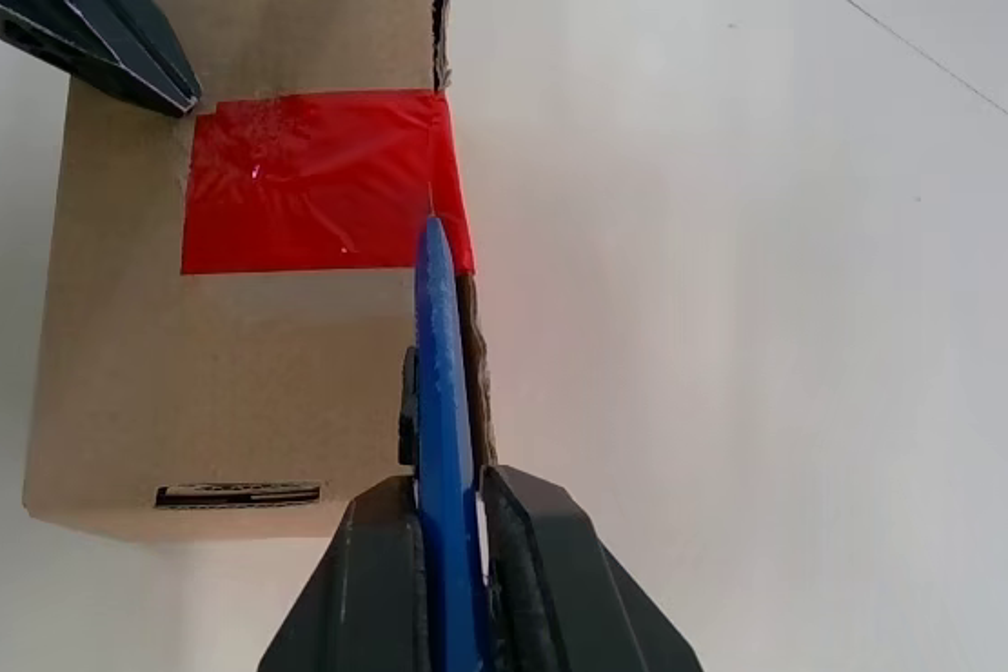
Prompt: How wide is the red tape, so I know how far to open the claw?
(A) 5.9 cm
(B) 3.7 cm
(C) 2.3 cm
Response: A

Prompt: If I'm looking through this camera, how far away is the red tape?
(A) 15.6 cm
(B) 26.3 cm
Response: A

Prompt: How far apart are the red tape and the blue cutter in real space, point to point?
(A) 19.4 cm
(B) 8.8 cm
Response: B

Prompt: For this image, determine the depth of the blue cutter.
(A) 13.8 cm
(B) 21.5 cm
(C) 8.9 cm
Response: C

